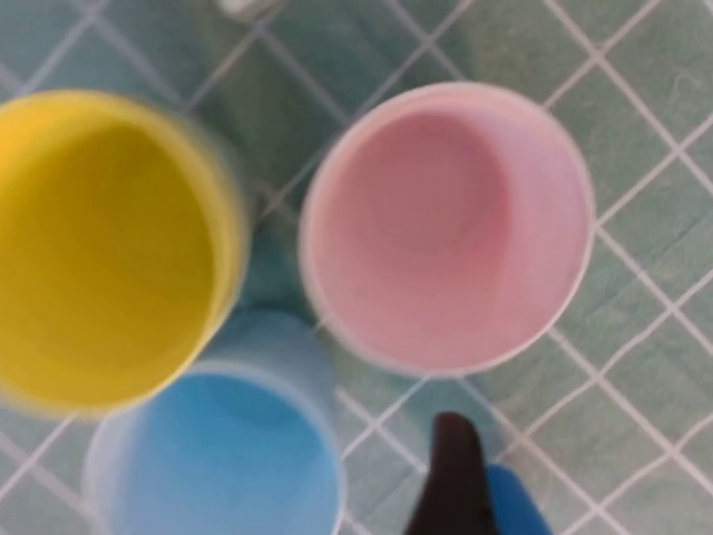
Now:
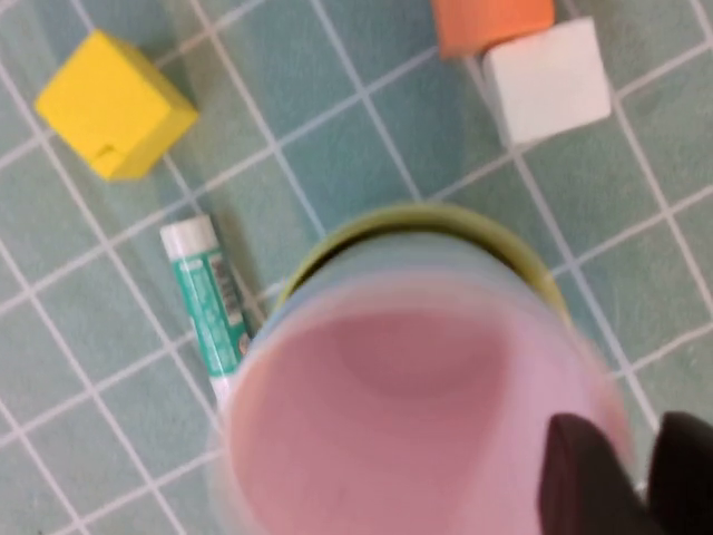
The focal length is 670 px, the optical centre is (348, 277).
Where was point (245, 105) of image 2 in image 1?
out of view
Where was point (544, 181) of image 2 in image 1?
[295, 45]
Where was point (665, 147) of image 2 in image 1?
out of view
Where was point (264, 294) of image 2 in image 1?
hidden
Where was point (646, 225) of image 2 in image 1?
[411, 59]
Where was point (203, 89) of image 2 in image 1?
out of view
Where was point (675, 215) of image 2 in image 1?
[437, 39]
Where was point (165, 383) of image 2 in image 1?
hidden
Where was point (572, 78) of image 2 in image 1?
out of view
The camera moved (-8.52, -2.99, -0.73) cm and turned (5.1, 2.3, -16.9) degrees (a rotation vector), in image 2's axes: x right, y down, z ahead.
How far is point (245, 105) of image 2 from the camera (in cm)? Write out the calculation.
Same point in image 1: out of view, so can't triangulate
Depth: about 27.1 cm
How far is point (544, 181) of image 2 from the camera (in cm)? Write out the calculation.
Same point in image 1: (295, 45)
Lens distortion: small
With the camera's turn undone = (295, 45) rotated by (-5.1, -2.3, 16.9) degrees = (330, 100)
Shift in x = 330 - 544 = -214 px
Pixels from centre = 330 - 348 = -18 px
Depth = (focal length * move right - pixels from centre * move ahead) / shift = (670 * (-8.52) - (-18) * (-0.73)) / (-214) = (-5708.4 - 13.14) / (-214) = -5721.54 / (-214) = 26.7 cm
